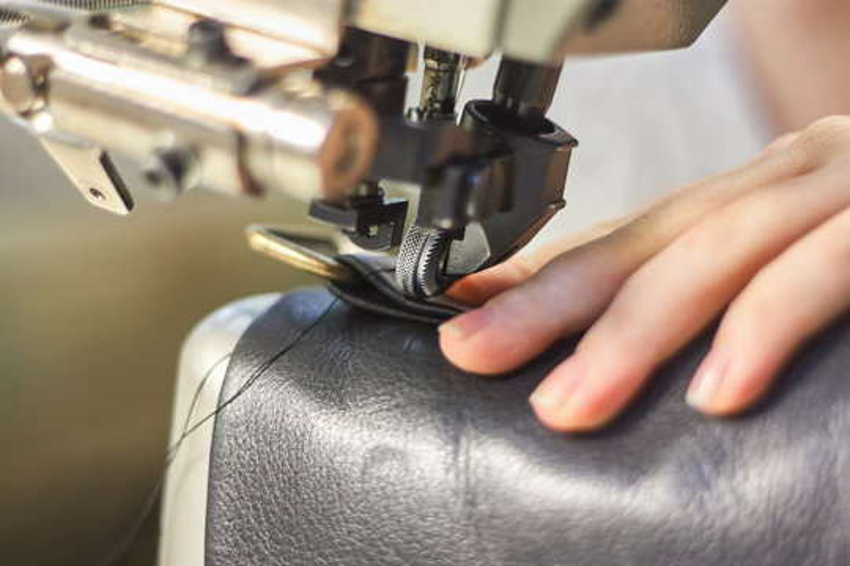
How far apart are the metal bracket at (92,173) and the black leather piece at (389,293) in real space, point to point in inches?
Roughly 3.0 in in a straight line.
